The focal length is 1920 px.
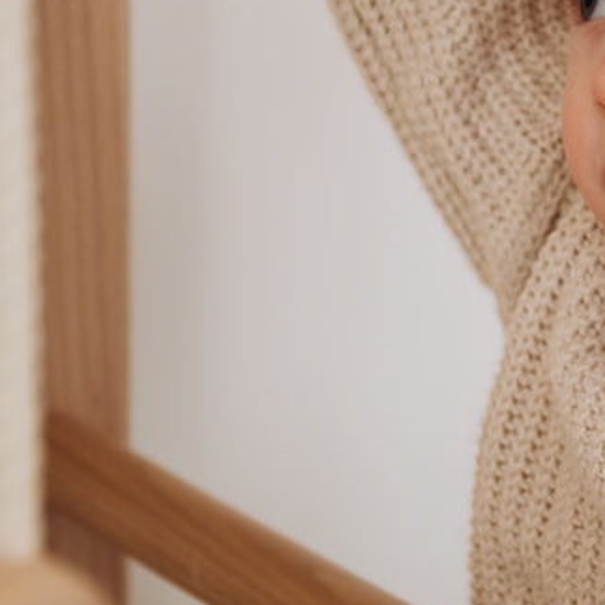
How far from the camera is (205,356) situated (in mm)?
972

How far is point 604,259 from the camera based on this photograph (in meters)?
0.72

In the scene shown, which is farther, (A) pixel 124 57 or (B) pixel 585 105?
(A) pixel 124 57

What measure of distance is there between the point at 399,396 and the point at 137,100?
0.23 m

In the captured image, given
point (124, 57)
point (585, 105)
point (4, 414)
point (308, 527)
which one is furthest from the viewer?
point (308, 527)

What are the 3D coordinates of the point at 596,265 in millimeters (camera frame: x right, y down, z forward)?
(111, -14, 723)

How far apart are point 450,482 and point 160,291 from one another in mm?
219

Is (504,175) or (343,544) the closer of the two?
(504,175)

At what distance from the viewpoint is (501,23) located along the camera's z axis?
2.53ft

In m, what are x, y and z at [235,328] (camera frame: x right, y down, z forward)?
(-0.03, 0.01, 0.98)

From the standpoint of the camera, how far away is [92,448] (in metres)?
0.79

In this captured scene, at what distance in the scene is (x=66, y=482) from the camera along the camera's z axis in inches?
31.6

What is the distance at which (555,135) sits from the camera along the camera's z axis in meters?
0.76

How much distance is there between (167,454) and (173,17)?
0.22 m

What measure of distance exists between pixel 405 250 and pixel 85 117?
0.23 metres

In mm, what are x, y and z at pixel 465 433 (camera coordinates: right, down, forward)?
(91, 73, 1071)

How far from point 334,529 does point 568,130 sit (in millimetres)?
415

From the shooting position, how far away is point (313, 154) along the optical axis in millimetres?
979

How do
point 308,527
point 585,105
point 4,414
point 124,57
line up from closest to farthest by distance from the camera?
point 4,414, point 585,105, point 124,57, point 308,527

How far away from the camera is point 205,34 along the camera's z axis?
93 centimetres

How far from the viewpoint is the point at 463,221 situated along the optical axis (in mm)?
787

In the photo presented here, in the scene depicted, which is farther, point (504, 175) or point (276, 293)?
point (276, 293)

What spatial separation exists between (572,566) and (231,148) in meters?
0.33
